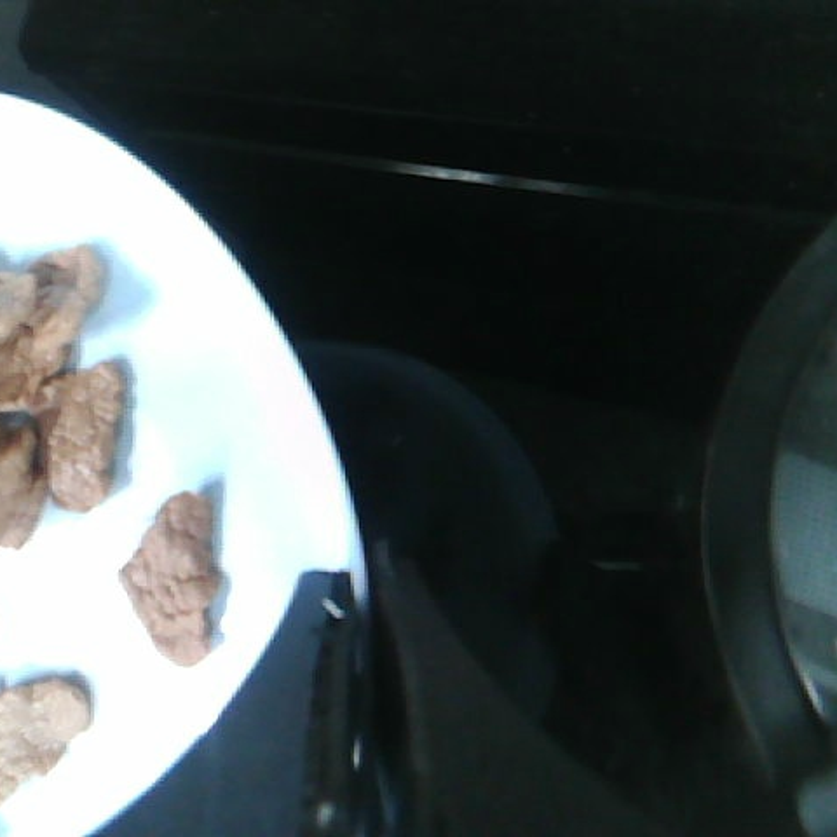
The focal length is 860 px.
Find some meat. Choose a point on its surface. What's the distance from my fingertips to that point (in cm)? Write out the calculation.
Where the fingertips would meet: pixel (366, 633), depth ≈ 11.7 cm
Meat: pixel (170, 579), depth ≈ 13.8 cm
Ahead = object depth - fingertip depth = 13.8 - 11.7 = 2.1 cm
Right of the fingertips ≈ -3.1 cm
Down from the fingertips ≈ -0.3 cm
Straight-line distance = sqrt(ahead^2 + right^2 + down^2) = sqrt(2.1^2 + (-3.1)^2 + (-0.3)^2) = 3.8 cm
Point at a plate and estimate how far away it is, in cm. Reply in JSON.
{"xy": [4, 178], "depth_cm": 13.7}
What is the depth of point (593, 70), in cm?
25.2
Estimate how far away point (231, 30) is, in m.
0.302
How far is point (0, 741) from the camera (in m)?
0.150
